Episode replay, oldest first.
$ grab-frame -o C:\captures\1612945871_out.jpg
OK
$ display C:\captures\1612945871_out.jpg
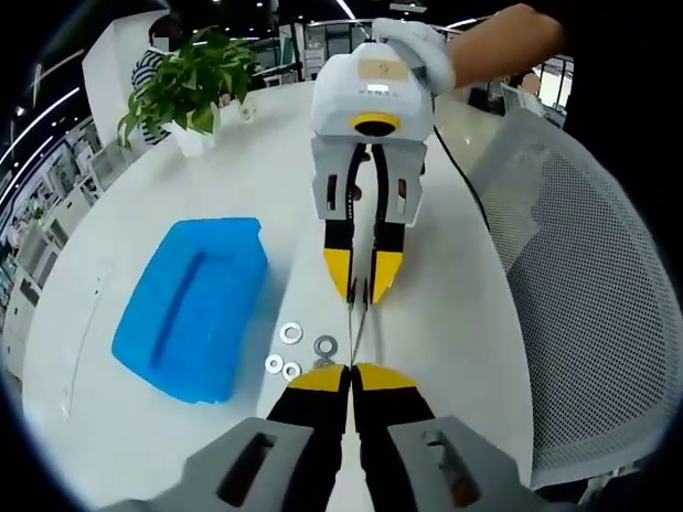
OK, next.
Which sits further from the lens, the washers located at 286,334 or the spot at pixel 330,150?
washers located at 286,334
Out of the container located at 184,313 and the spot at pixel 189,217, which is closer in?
container located at 184,313
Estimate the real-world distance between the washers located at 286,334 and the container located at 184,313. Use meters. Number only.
0.118
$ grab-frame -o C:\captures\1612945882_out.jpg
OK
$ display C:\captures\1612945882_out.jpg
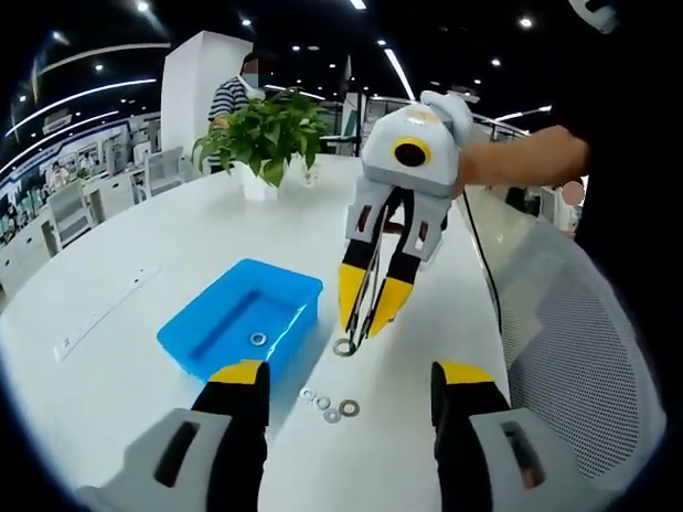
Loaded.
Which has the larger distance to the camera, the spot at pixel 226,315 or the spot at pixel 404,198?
spot at pixel 226,315
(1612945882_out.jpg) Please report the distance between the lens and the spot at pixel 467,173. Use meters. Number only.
0.231
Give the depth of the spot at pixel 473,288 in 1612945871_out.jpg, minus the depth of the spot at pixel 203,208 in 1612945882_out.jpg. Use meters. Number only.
-0.413
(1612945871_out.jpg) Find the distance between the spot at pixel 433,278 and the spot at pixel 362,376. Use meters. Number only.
0.149
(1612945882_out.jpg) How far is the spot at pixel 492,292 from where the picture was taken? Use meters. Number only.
0.354
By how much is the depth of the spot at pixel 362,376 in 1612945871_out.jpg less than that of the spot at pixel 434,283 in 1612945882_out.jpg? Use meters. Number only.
0.274
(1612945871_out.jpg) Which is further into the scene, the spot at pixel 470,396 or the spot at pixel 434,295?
spot at pixel 434,295
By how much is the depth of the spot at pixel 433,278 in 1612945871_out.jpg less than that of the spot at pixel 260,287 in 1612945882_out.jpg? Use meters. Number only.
0.095
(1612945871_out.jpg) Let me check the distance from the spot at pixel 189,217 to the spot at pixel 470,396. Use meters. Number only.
0.421
